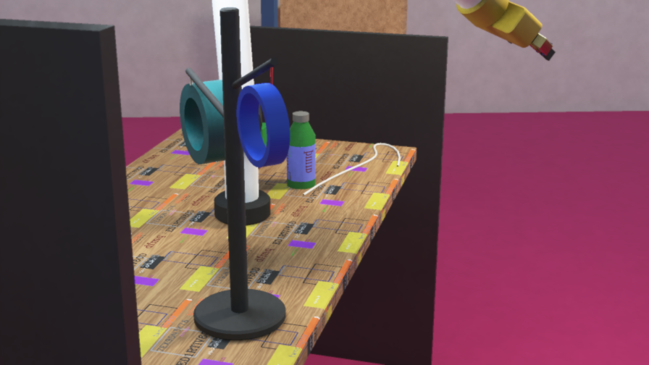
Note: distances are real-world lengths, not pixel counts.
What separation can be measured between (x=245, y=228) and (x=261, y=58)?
118.8 centimetres

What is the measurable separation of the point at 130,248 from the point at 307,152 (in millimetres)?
1040

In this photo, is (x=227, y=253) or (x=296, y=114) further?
(x=296, y=114)

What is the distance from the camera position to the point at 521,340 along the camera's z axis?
263.8cm

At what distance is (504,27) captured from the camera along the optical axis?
4.555 feet

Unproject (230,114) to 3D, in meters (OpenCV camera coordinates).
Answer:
(-0.116, -0.084, 1.109)

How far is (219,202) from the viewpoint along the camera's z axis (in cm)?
152.4

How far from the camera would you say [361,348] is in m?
2.513

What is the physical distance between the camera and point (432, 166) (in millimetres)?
2273

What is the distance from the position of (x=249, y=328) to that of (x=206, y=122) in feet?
0.933

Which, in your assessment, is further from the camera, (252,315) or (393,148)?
(393,148)

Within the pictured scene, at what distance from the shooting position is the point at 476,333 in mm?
2672

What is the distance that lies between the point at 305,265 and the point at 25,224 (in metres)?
0.779

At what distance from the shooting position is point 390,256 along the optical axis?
239.0 cm

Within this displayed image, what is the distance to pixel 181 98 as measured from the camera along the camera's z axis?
4.268ft

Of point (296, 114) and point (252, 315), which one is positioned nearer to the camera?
point (252, 315)

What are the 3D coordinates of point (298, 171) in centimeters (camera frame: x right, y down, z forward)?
(-4.9, -2.1, 166.7)
